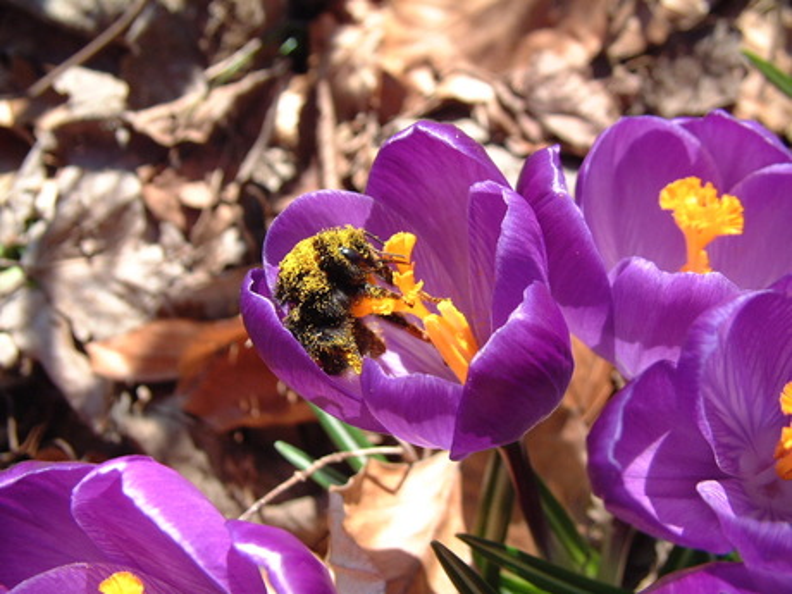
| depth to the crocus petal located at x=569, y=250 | 19.1 centimetres |
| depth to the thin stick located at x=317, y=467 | 23.6 centimetres |
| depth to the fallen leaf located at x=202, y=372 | 28.4 centimetres |
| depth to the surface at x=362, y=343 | 19.4 centimetres |
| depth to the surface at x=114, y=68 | 35.7 centimetres |
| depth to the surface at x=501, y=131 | 33.7 centimetres |
